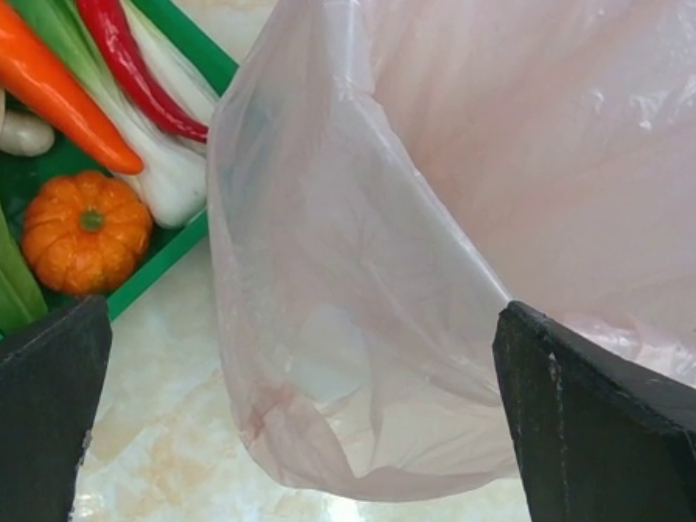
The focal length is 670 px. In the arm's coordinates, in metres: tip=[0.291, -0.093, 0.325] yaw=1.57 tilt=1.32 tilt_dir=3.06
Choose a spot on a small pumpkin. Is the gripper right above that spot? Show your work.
Small pumpkin: pixel (84, 232)
Going straight down, the gripper lands at: (143, 465)
Offset right in the picture ≈ -0.053 m
Offset up in the picture ≈ 0.125 m
Picture right, in the arm's axes = (cos(yaw), sin(yaw)) = (cos(1.57), sin(1.57)) = (0.001, 1.000)
Picture up, in the arm's axes = (-sin(yaw), cos(yaw)) = (-1.000, 0.001)
Move = offset right × picture right + offset up × picture up = -0.053 × (0.001, 1.000) + 0.125 × (-1.000, 0.001) = (-0.125, -0.053) m
New position = tip + move = (0.291, -0.093) + (-0.125, -0.053) = (0.166, -0.146) m
Distance to move = √((-0.125)² + (-0.053)²) = 0.136 m
Lined up (within 0.02 m)? 0.136 ≥ 0.02, so no
